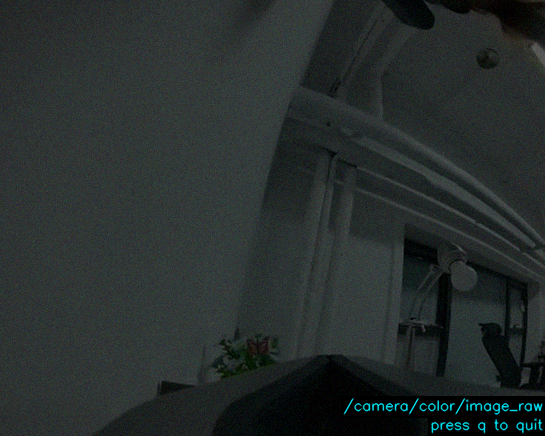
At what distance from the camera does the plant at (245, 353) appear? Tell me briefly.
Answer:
Looks like 12.6in.
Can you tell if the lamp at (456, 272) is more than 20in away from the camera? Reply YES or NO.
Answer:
NO.
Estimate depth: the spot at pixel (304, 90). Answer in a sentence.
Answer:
I'd estimate 40.4in.
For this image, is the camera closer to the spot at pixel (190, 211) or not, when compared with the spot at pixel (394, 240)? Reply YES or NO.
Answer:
YES.
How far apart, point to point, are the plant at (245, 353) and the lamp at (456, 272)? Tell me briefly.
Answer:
Somewhere around 16.5in.
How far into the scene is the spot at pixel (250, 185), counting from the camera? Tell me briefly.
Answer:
25.1in from the camera.
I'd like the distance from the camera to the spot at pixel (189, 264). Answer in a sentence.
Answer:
The spot at pixel (189, 264) sits about 9.6in away.
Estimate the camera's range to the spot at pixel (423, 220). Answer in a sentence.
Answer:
The spot at pixel (423, 220) sits about 58.3in away.
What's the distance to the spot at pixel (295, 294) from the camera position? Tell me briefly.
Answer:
Roughly 39.3in.
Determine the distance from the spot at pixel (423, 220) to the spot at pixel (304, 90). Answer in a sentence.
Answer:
The distance is about 55.8in.
